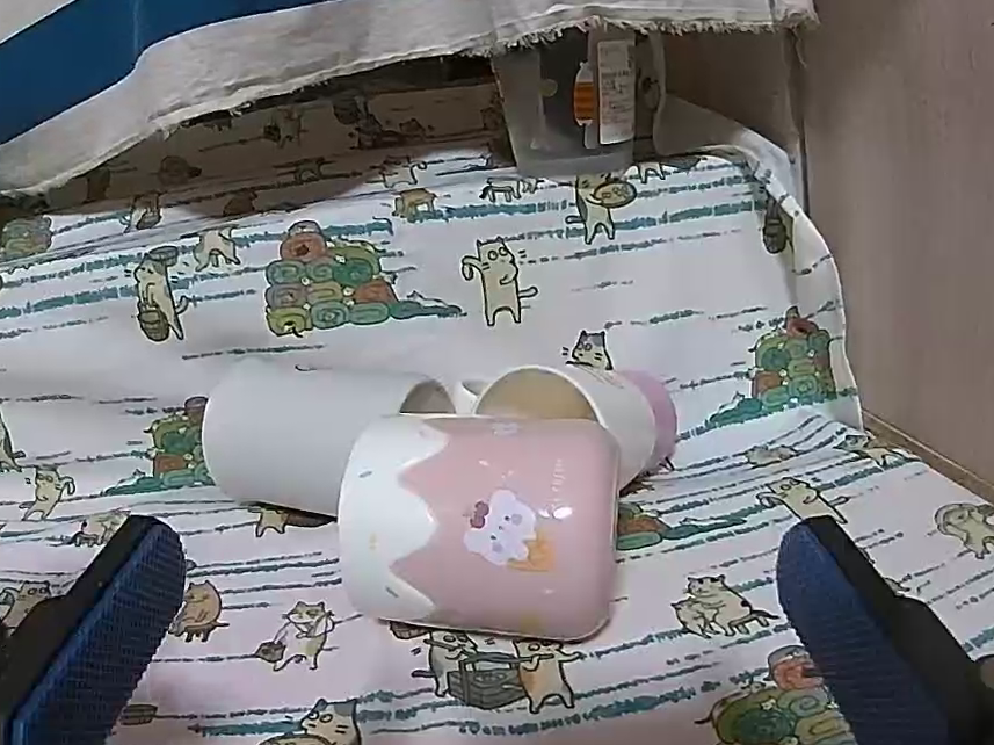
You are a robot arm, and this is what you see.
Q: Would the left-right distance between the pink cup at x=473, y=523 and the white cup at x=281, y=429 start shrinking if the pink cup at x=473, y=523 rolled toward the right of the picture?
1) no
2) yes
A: 1)
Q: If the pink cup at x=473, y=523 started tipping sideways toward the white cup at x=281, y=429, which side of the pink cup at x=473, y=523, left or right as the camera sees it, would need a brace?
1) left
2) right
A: 1)
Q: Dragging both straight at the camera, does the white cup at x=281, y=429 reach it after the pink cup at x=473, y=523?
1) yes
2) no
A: 1)
